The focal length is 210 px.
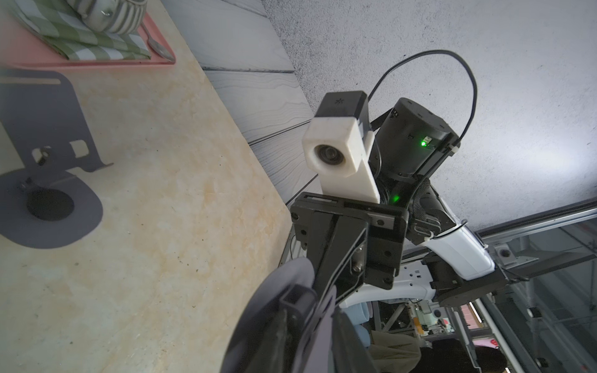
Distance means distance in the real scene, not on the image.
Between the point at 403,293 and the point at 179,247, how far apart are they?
403 mm

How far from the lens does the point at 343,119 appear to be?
114 mm

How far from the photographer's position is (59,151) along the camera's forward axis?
0.662 ft

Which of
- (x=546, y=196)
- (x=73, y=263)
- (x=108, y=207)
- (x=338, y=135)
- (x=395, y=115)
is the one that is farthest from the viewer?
(x=546, y=196)

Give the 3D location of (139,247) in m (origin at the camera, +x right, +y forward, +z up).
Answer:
(-0.218, 0.294, -0.080)

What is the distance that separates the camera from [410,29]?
1.615 feet

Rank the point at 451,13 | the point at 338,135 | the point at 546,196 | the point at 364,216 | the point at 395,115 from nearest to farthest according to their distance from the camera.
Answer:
the point at 338,135
the point at 364,216
the point at 395,115
the point at 451,13
the point at 546,196

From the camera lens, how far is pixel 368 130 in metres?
0.131

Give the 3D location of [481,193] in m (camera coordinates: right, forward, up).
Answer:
(0.536, 0.599, -0.020)

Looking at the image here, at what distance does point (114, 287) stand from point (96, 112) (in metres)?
0.228

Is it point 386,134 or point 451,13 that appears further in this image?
point 451,13

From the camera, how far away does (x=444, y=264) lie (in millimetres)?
386

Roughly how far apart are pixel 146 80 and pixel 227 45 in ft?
0.830

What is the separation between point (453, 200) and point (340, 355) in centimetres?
72.4

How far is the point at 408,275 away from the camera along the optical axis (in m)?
0.394

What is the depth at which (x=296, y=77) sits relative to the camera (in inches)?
23.08

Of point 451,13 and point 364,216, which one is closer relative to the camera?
point 364,216

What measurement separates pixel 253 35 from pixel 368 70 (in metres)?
0.304

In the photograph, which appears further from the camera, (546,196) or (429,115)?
(546,196)

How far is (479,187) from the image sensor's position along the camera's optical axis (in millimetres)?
593

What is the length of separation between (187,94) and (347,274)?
51.2cm

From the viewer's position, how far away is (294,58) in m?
0.568

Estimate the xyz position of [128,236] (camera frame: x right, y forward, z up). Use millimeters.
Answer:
(-227, 287, -64)
